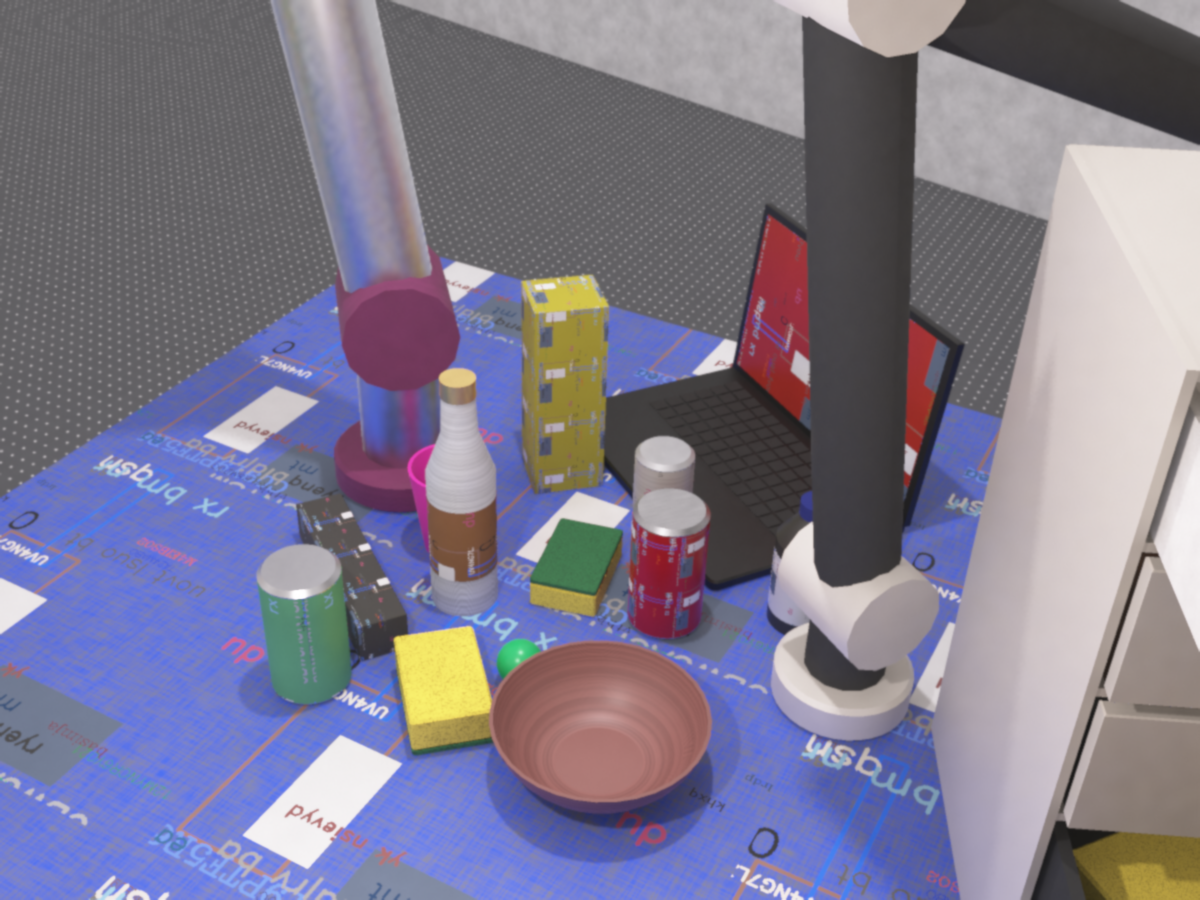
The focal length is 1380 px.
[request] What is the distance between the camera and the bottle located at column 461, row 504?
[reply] 45.7 in or so.
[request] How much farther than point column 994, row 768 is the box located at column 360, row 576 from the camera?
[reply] Approximately 11.3 in.
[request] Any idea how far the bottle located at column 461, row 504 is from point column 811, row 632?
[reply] Estimated: 12.1 in.
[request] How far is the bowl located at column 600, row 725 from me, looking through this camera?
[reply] 44.1 in or so.
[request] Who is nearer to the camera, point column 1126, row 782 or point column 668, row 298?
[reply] Looks like point column 1126, row 782.
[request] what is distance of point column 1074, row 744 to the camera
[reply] I'd say 30.2 in.
